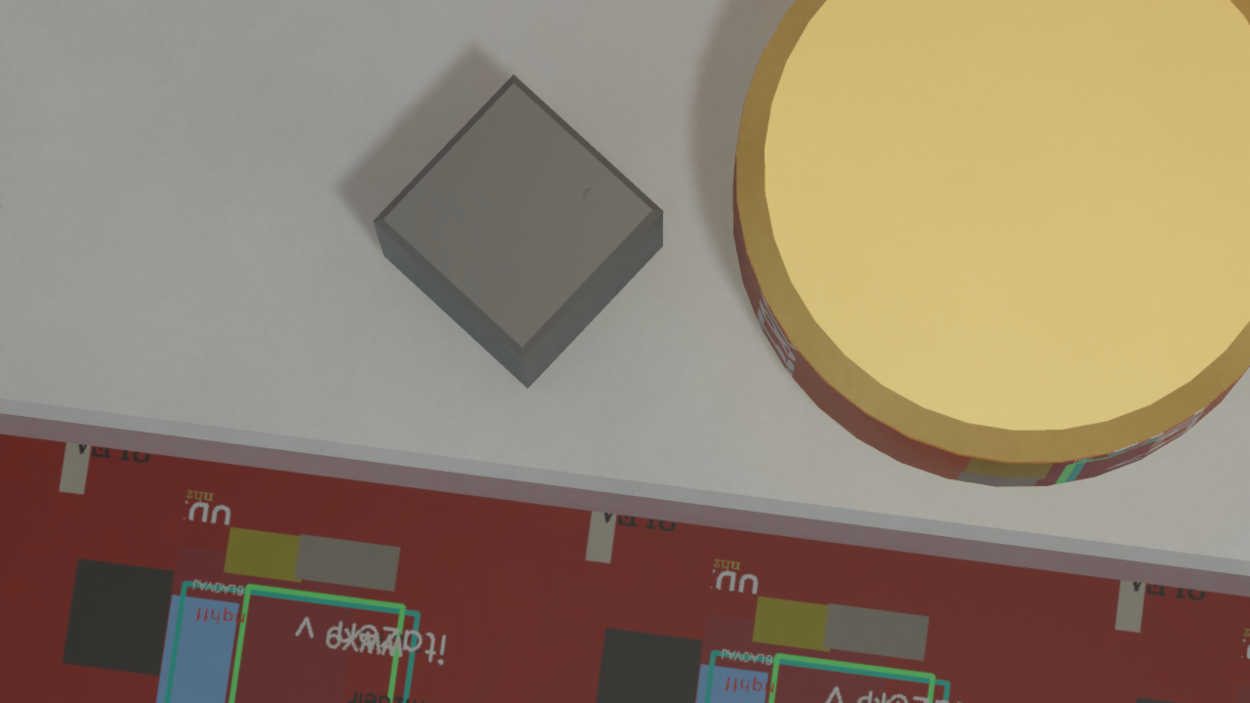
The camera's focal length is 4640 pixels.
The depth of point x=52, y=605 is 135.6 cm.
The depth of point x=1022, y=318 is 66.6 cm.
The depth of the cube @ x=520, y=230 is 67.6 cm.
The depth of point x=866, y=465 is 70.0 cm.
